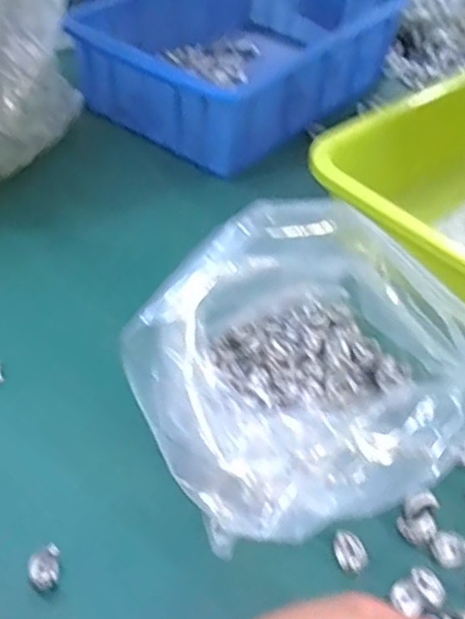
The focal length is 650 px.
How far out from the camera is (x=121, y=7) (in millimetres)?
610

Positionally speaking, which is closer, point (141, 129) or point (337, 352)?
point (337, 352)

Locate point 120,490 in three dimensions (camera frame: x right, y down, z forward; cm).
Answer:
(-6.2, 10.1, 35.5)

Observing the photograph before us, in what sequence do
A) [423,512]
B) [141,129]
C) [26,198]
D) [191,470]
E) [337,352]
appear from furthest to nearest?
[141,129], [26,198], [337,352], [423,512], [191,470]

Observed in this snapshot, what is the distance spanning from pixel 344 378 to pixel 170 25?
465mm

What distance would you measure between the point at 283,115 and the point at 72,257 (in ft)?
0.753

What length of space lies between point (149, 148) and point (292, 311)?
9.55 inches

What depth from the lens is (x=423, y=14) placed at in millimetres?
723

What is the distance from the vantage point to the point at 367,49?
2.104ft

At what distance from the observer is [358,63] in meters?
0.643

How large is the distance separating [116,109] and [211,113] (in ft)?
0.396

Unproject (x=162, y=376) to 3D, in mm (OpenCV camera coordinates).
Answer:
(-29, 27, 263)

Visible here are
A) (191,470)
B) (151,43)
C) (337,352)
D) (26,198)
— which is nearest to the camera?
(191,470)

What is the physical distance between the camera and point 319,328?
1.342 feet

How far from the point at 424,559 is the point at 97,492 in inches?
6.94

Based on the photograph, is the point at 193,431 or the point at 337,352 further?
the point at 337,352

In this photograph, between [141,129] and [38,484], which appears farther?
[141,129]

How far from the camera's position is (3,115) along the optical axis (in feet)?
1.454

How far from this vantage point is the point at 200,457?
271 millimetres

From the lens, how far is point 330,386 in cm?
37.9

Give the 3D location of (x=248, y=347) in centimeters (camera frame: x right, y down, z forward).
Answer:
(1.0, 2.4, 40.0)

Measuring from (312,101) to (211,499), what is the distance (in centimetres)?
43.4

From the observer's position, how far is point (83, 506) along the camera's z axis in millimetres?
343
